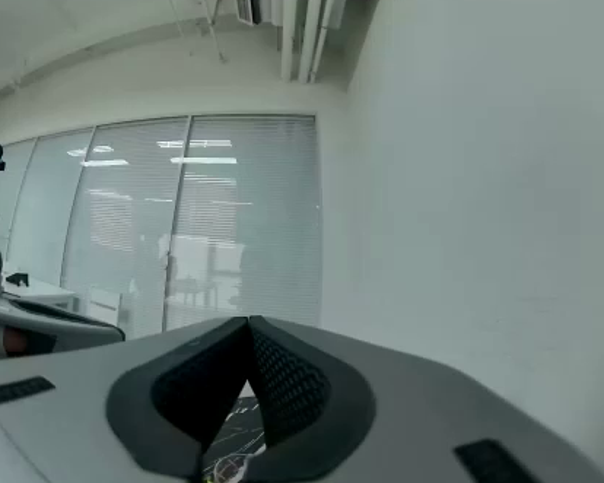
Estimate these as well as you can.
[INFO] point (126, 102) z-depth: 58 in
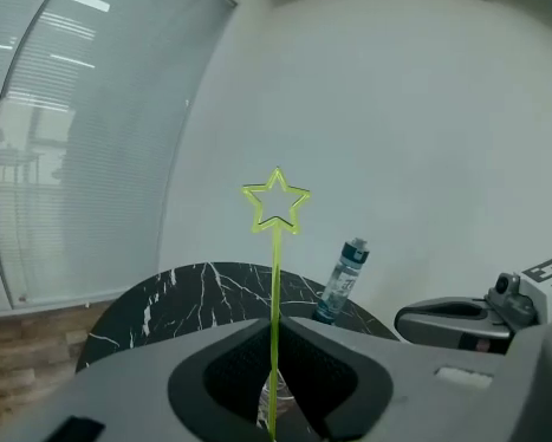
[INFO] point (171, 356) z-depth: 2 in
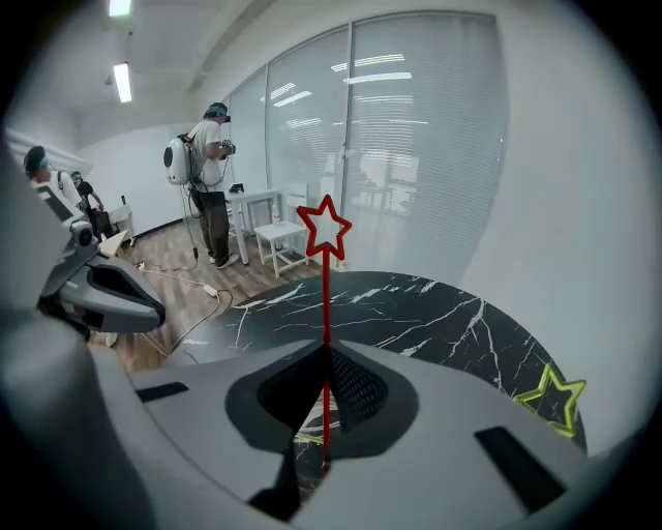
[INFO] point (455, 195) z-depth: 32 in
